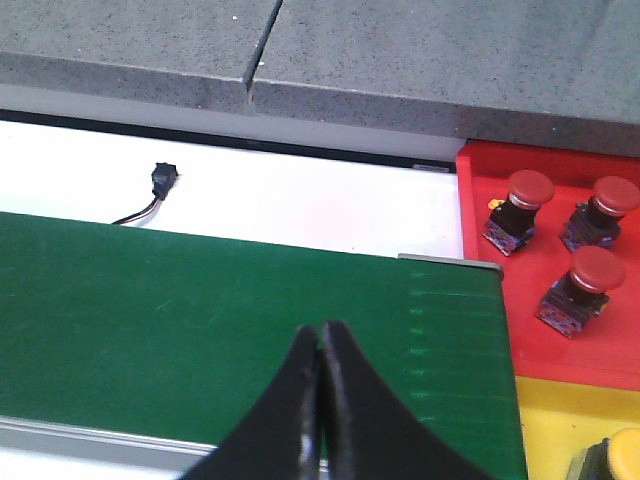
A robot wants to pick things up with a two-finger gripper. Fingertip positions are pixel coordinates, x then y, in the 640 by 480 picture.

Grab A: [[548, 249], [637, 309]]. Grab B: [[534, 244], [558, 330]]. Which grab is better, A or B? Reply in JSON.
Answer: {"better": "A", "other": "slips"}

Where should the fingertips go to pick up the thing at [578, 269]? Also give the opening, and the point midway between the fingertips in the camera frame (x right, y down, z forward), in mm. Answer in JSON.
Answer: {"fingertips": [[570, 246], [598, 333]], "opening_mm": 79, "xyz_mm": [206, 45, 383]}

